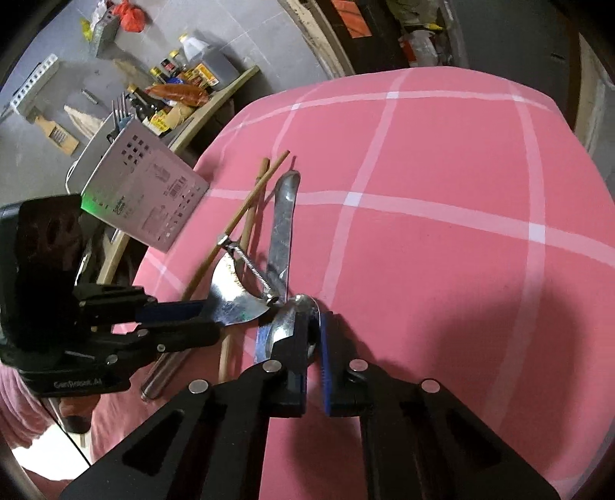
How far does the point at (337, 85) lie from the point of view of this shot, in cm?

about 19.1 centimeters

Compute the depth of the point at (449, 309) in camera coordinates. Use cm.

about 8.3 centimeters

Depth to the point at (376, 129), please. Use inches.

about 5.6 inches

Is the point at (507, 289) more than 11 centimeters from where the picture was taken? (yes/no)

no

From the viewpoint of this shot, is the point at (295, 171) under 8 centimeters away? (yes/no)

no

